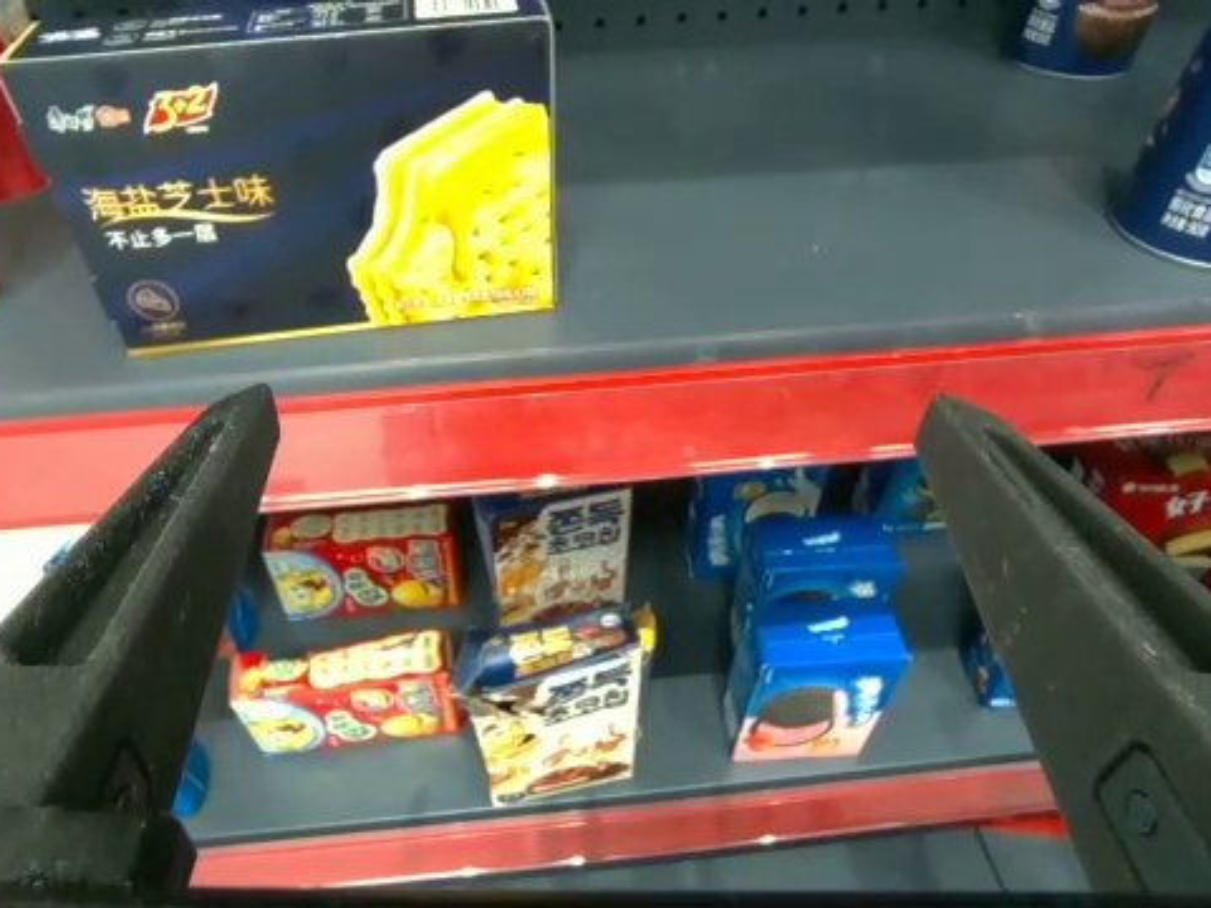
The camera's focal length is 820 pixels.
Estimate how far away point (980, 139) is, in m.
0.395
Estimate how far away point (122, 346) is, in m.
0.304
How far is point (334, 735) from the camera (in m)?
0.600
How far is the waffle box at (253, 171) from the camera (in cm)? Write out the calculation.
Actual size ≈ 15.8 cm
Opposite edges: (51, 192), (551, 141)
Size in pixels = √((551 - 51)² + (192 - 141)²) = 503 px
Depth = focal length × actual size / size in pixels = 820 × 15.8 / 503 = 25.8 cm
